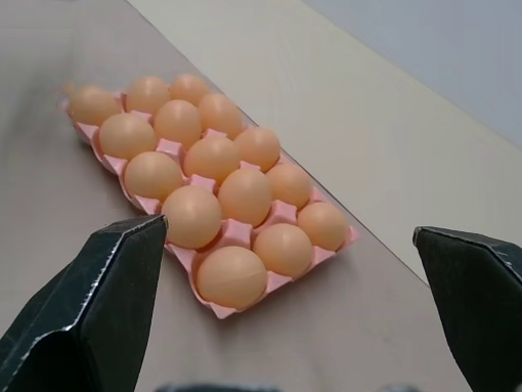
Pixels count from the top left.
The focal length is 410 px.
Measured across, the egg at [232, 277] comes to 42 mm.
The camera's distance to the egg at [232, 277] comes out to 238 mm.
